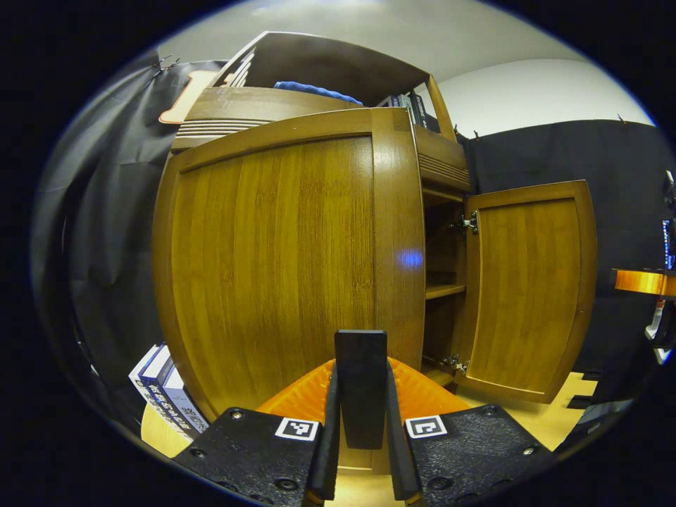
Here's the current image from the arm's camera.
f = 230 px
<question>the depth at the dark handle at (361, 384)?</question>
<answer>Estimated at 10.3 centimeters.</answer>
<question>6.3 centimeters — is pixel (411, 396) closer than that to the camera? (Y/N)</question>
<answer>N</answer>
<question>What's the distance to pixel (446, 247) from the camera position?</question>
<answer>I'd estimate 43.9 centimeters.</answer>
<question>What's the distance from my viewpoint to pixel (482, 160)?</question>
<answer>Estimated at 102.0 centimeters.</answer>
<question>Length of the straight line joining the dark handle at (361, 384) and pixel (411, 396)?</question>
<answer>I'd say 3.1 centimeters.</answer>
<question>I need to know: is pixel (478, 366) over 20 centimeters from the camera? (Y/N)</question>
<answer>Y</answer>
